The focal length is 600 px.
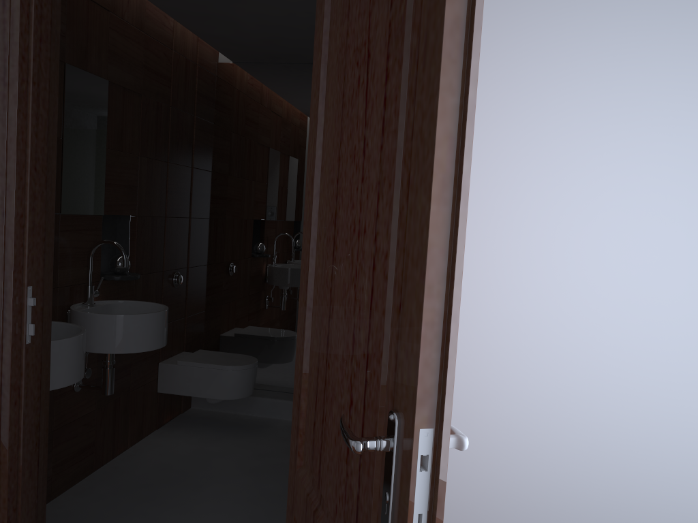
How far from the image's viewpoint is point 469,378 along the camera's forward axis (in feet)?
4.13

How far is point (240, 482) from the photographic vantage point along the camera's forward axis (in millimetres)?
2983

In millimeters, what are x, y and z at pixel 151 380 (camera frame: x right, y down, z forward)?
(-1143, 689, 3500)

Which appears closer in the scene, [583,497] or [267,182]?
[583,497]

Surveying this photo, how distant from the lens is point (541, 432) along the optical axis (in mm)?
1239

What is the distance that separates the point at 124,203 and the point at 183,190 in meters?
0.65

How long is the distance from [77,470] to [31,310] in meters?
1.74

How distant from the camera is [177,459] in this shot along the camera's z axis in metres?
3.21

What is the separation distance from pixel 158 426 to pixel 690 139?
3.28 metres

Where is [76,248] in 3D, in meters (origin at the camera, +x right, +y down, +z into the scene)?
(-1.22, -0.06, 2.72)

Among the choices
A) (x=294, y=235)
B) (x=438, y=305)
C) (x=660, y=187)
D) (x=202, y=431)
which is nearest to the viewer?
(x=438, y=305)

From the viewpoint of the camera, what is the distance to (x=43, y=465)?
1.57 m

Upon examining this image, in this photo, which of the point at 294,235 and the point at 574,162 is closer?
the point at 574,162

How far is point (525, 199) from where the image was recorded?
122cm

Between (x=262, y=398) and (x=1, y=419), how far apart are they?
2.62 m

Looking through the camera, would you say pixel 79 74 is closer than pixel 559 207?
No

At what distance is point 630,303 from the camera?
1.19 meters

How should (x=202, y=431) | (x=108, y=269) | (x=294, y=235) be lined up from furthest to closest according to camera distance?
(x=294, y=235) → (x=202, y=431) → (x=108, y=269)

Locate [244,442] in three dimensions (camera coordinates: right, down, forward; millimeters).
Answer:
(-605, 1050, 3495)

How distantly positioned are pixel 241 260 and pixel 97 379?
1375mm

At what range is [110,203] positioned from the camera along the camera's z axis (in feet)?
9.68

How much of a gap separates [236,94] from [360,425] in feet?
11.7

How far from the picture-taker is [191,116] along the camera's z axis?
374 centimetres
